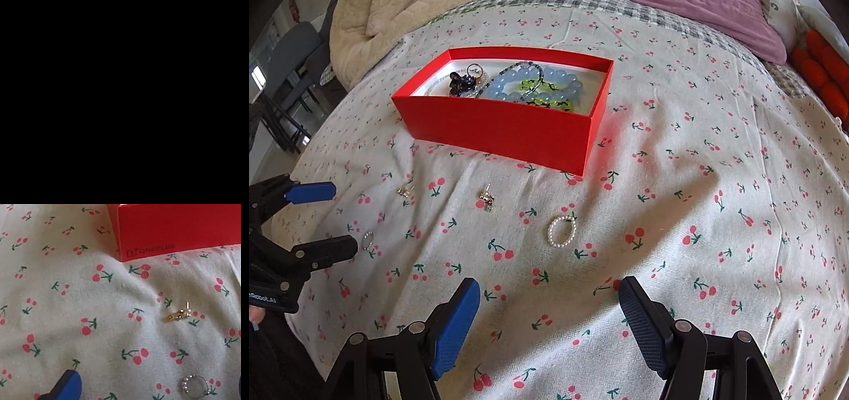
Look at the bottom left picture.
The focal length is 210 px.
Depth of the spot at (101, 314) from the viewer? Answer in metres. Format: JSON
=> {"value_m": 0.152}
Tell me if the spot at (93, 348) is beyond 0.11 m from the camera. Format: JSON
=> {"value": true}
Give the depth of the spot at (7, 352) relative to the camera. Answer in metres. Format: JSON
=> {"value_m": 0.145}
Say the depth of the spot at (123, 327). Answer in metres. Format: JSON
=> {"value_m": 0.147}
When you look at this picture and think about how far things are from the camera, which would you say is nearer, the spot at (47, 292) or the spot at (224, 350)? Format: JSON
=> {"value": "spot at (224, 350)"}
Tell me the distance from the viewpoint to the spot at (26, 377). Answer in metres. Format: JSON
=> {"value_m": 0.136}
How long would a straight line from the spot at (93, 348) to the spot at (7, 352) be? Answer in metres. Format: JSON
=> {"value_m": 0.070}
